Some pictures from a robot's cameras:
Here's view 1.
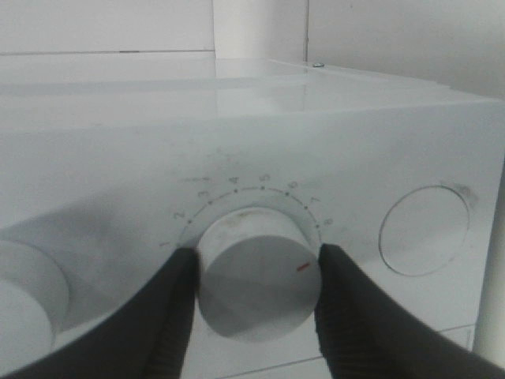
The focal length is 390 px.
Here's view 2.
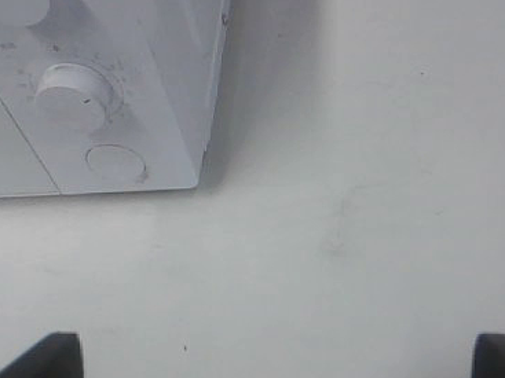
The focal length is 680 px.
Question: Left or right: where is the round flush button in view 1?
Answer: right

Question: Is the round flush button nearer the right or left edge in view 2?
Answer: left

